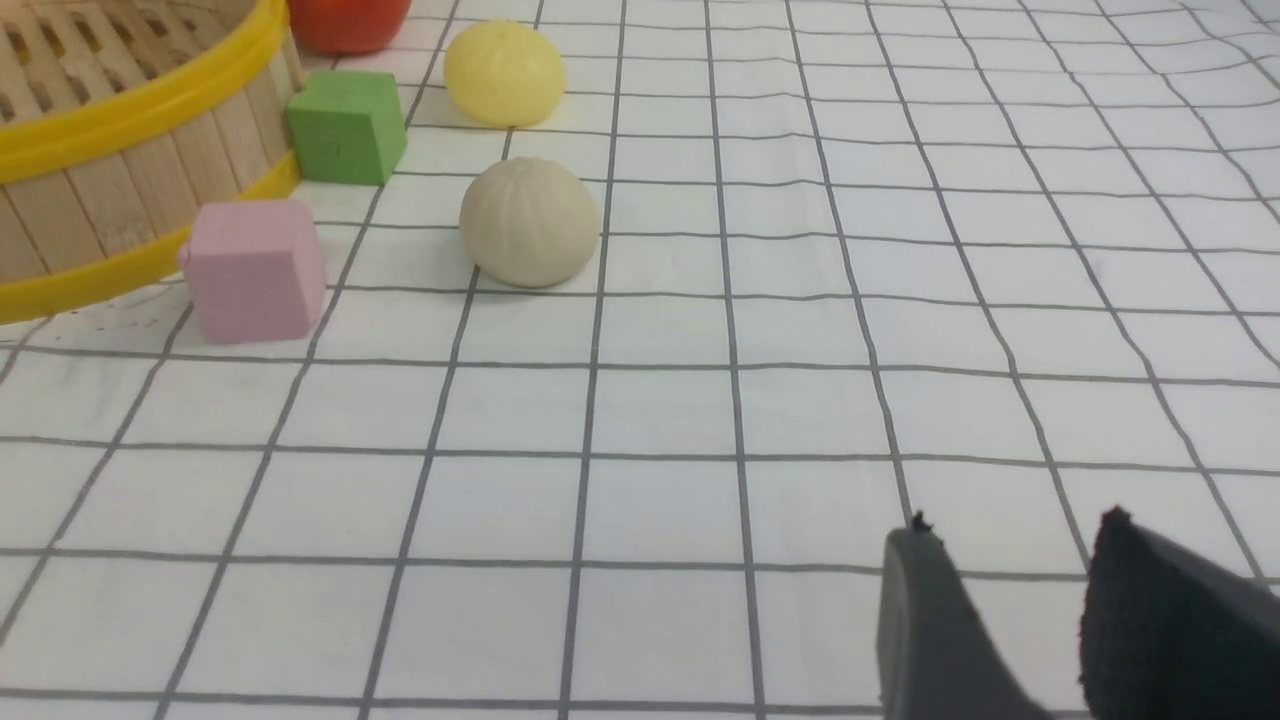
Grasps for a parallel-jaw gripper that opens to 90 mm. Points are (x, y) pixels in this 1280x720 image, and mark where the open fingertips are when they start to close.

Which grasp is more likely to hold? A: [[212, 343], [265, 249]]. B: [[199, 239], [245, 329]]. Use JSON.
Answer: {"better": "A", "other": "blocked"}

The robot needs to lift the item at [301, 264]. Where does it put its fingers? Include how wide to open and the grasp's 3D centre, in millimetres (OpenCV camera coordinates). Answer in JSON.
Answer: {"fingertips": [[184, 296], [353, 290]], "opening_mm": 57, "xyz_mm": [-137, -29, 320]}

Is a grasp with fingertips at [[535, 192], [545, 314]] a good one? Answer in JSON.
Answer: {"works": true}

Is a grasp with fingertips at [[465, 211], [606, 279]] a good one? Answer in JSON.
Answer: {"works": true}

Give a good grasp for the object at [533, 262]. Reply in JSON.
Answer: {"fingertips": [[426, 224], [641, 272]]}

